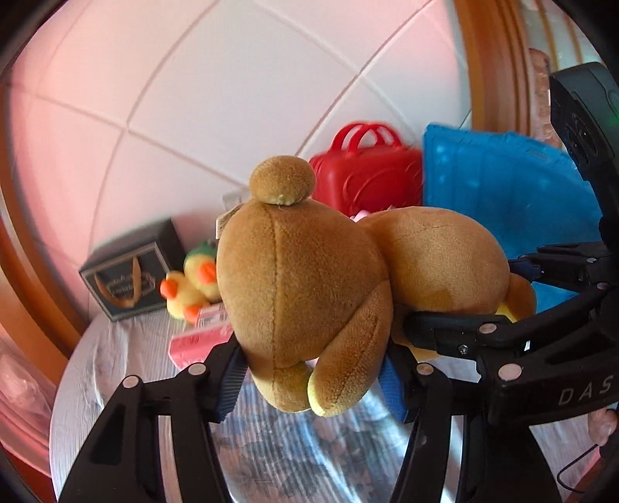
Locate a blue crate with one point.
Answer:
(511,190)

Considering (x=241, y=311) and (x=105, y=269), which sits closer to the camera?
(x=241, y=311)

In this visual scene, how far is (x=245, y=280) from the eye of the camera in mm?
85

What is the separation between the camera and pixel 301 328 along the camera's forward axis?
0.084 metres

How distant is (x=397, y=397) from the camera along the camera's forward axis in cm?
6.8

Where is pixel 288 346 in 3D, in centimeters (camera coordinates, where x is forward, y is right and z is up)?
(8.5, -0.7, -3.2)

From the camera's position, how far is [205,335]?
0.314m

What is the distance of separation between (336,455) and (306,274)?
283mm

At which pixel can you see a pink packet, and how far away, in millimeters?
[201, 341], 306 millimeters

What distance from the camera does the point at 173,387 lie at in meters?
0.062

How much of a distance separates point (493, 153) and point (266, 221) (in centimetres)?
35.0

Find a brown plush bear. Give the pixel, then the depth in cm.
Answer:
(310, 286), 8.3 cm

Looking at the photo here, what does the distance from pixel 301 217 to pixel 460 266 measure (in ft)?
0.262

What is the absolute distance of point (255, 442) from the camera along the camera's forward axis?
25.0 cm

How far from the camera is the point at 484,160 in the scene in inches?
10.18

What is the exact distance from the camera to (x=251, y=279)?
0.084m

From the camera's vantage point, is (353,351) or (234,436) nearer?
(353,351)

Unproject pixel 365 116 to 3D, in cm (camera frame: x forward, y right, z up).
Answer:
(54.3, 15.5, 39.0)

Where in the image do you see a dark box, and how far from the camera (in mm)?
(132, 271), 425 mm

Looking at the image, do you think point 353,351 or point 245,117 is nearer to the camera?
point 353,351

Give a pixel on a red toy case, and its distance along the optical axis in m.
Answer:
[368,174], 0.455 m

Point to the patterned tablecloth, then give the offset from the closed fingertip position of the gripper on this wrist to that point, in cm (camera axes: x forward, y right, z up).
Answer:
(124, 360), offset (24.4, -40.5, -18.5)

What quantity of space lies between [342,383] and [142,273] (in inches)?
20.52
